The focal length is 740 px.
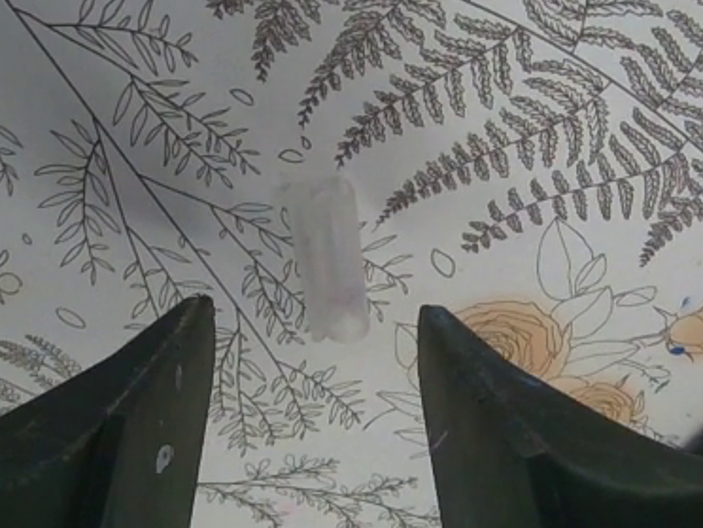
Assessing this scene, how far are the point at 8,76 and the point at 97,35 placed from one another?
0.065ft

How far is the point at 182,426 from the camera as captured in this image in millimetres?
118

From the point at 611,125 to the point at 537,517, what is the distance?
0.11 m

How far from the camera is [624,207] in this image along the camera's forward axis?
0.566 feet

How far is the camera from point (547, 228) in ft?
0.57

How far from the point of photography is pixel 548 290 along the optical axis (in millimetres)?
186

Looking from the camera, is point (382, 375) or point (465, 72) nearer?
point (465, 72)

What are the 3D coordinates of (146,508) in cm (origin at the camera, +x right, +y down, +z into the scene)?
(-2.6, 3.1, 9.6)

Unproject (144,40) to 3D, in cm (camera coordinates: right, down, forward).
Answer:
(-3.9, -4.2, 13.7)

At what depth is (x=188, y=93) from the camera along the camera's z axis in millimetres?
144

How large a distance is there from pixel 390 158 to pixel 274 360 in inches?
2.50

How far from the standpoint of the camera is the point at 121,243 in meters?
0.16

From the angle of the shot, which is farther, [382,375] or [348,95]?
[382,375]

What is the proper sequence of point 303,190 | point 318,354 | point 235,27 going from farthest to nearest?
point 318,354
point 303,190
point 235,27

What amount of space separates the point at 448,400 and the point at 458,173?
6.3 cm

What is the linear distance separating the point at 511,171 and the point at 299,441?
98 mm

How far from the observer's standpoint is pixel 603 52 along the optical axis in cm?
14.9

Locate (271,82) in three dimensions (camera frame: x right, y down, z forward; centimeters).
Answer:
(-1.6, -3.6, 14.5)

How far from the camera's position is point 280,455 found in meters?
0.21

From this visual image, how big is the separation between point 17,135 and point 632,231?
13.8 centimetres

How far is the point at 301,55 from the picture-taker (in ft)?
0.47

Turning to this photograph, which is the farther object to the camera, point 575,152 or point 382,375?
point 382,375

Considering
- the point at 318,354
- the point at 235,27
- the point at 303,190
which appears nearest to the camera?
the point at 235,27
